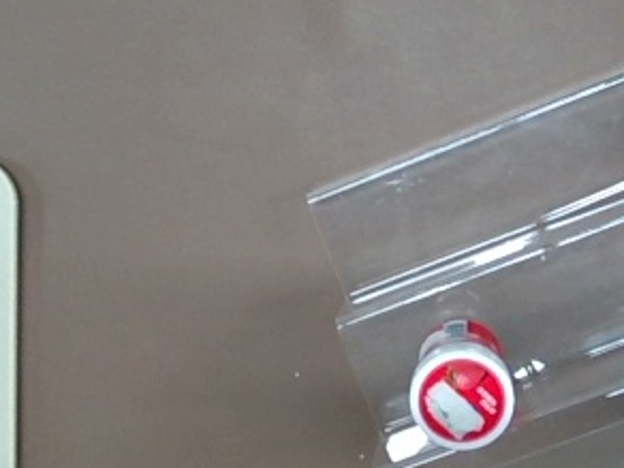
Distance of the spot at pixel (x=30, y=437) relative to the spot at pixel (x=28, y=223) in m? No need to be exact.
0.15
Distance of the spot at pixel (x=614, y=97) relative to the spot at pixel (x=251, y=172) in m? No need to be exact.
0.25
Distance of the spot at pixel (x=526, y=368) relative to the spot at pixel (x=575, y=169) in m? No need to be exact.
0.14
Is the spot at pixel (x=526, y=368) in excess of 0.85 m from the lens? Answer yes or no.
no
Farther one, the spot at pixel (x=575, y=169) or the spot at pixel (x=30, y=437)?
spot at pixel (x=30, y=437)
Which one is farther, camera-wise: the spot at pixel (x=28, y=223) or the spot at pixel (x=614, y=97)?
spot at pixel (x=28, y=223)
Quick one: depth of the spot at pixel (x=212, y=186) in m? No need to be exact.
0.60
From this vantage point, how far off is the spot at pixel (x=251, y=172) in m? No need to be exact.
0.59
